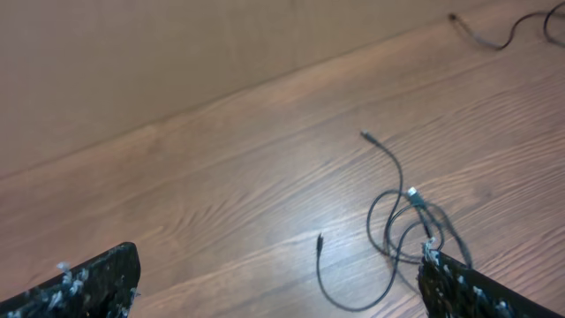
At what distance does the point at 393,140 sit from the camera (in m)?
0.617

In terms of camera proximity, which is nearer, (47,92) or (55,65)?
(55,65)

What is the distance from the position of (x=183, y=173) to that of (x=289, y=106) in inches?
11.20

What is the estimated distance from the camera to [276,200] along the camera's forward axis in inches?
22.97

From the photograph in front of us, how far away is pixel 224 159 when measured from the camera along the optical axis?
0.634 m

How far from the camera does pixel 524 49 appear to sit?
68.8 centimetres

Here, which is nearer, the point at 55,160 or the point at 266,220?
the point at 266,220

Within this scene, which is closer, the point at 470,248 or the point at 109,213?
the point at 470,248

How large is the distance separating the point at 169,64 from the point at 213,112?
0.151 metres

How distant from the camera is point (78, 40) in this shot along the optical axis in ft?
1.551

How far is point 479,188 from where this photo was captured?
1.829ft

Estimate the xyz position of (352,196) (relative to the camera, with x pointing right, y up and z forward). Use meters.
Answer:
(0.138, -0.074, 0.573)

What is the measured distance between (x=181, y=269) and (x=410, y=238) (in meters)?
0.435

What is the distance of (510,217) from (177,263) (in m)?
0.635

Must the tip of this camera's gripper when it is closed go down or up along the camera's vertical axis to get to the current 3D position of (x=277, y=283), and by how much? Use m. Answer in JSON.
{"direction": "down", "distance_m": 0.192}

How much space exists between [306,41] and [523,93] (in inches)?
19.77

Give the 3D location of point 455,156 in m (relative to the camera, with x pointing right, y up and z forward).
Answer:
(0.356, 0.006, 0.589)

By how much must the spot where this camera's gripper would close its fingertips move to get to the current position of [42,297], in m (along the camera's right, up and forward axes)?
(-0.050, 0.005, -0.035)

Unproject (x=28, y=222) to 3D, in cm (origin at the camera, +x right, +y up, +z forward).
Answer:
(-54.9, -13.5, 61.2)

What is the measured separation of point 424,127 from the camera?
2.046 feet

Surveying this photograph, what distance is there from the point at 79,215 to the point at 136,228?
0.450ft

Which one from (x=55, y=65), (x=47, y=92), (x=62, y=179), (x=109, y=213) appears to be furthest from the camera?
(x=62, y=179)

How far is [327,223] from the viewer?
21.90 inches

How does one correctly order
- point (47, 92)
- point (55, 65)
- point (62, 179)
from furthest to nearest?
1. point (62, 179)
2. point (47, 92)
3. point (55, 65)

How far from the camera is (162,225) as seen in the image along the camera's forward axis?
0.583 m

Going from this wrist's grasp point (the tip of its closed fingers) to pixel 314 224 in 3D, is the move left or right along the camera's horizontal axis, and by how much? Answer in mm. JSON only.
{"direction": "right", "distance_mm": 61}

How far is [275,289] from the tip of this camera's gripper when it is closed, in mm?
464
